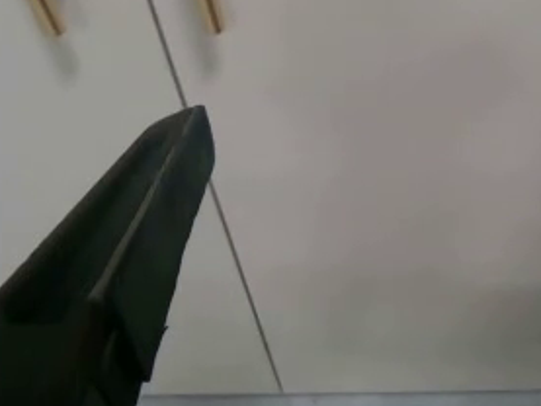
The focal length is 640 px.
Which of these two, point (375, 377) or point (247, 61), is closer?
point (247, 61)

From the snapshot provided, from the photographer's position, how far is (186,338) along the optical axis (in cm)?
58.3

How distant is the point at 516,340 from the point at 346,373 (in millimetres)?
166

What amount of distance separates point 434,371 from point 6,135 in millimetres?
419

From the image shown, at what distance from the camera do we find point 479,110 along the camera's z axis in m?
0.331

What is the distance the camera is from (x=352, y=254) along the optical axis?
0.453 meters

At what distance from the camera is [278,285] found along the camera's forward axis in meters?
0.497

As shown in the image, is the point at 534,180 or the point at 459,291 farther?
the point at 459,291

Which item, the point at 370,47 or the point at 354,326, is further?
the point at 354,326

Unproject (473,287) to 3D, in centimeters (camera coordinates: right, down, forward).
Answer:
(15.5, 6.6, 47.6)

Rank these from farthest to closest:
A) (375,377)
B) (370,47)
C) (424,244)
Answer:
(375,377) → (424,244) → (370,47)

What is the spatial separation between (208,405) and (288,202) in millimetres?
474

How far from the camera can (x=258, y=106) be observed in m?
0.349

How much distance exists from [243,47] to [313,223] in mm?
147

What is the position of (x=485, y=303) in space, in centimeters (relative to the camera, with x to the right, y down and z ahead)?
(17.0, 8.1, 49.3)

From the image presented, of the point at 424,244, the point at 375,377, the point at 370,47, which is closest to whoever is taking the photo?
the point at 370,47

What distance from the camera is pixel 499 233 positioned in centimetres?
41.8

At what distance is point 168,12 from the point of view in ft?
1.011

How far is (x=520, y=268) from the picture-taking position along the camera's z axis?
1.477 ft

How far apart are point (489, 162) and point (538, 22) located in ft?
0.339

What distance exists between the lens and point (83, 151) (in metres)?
0.396

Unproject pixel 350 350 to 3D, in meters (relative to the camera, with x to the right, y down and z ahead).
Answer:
(0.073, 0.131, 0.578)

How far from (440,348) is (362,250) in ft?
0.564
